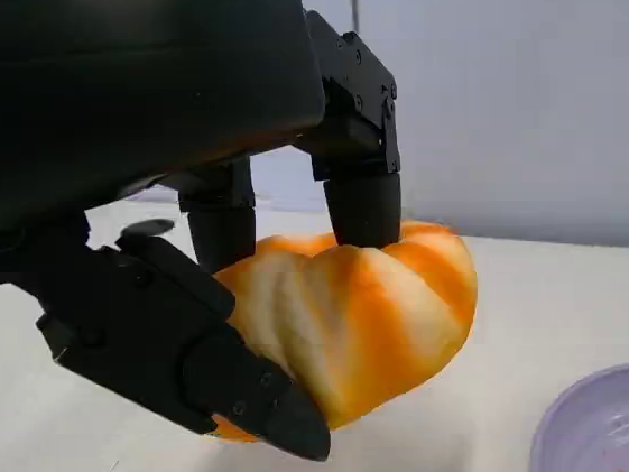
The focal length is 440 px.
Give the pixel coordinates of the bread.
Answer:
(359,316)

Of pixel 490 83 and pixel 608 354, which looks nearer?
pixel 608 354

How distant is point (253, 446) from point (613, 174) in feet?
1.330

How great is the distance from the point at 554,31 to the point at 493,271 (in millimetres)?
218

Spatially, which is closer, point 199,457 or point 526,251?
point 199,457

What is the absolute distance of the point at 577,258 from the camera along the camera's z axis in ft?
1.263

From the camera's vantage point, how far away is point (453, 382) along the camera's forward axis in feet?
0.857

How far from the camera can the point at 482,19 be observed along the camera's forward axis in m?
0.394

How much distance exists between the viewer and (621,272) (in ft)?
1.176

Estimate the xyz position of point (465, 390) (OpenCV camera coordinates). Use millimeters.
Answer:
(89, 91, 255)

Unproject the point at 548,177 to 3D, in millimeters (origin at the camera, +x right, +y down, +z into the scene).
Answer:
(236, -59, 435)

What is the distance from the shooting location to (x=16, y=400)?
0.270 meters

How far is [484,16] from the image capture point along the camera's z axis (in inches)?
15.45

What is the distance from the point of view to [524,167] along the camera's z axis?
43.9 cm

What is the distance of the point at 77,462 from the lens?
8.86 inches

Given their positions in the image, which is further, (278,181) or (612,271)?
(278,181)

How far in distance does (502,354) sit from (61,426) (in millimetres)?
266

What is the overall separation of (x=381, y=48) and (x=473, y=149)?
0.456 ft
